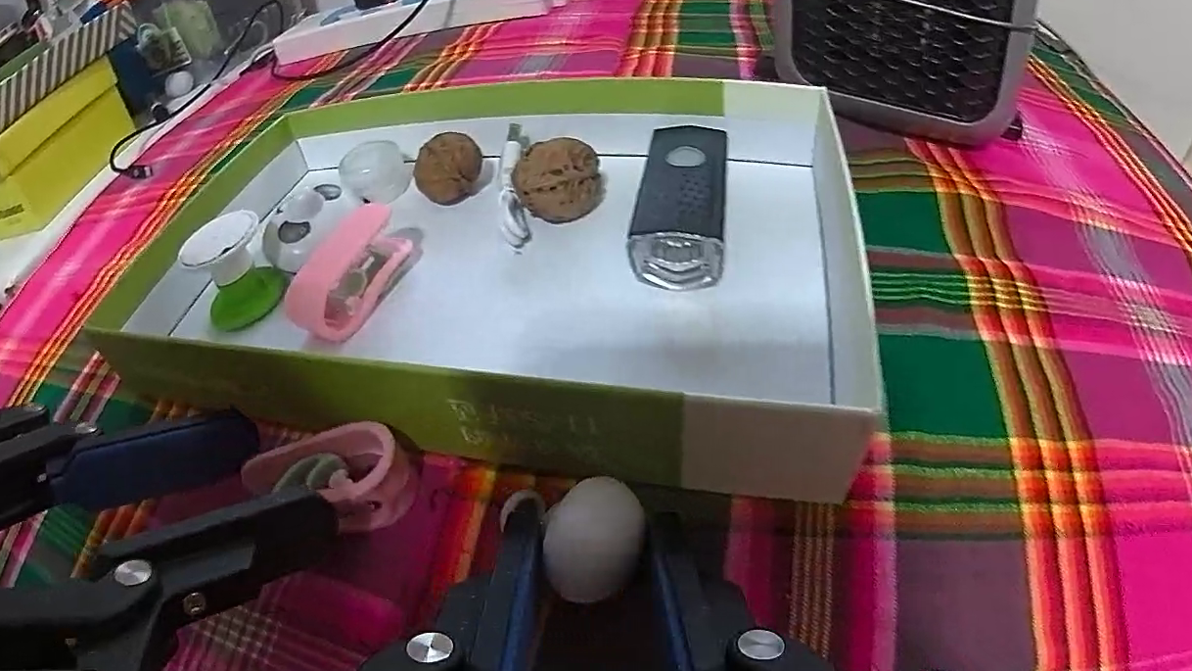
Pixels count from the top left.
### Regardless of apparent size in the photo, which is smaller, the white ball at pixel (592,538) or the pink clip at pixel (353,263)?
the white ball

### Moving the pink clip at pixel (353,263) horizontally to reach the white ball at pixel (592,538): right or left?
right

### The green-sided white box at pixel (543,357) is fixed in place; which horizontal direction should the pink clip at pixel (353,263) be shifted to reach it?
right

